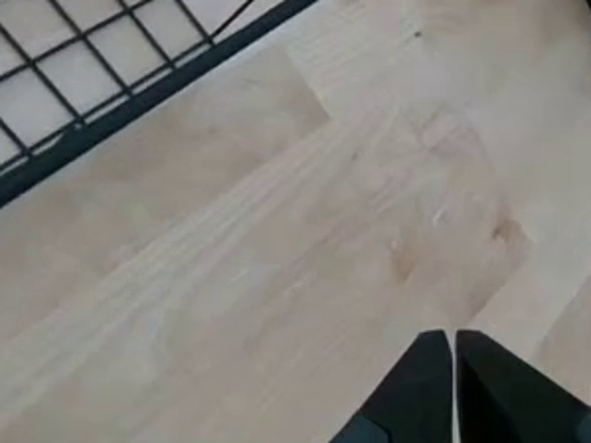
Estimate, in the real 3D scene, the distance from the spot at pixel column 291, row 374 to the spot at pixel column 524, row 48. Round it. roughly 29 centimetres
What distance is the spot at pixel column 564, row 240 from the camera at? Round it. Around 42 centimetres.
Tell me how far into the scene the spot at pixel column 524, row 48 sits, measured from the camera. Round it. The camera is 44 centimetres from the spot at pixel column 524, row 48.
How far into the scene is the spot at pixel column 291, row 374, counting from the camera? Round it. The spot at pixel column 291, row 374 sits about 30 centimetres away.
Tell me how far into the scene the spot at pixel column 155, row 289 sits, measured from the camera. Round it. I'd estimate 28 centimetres.
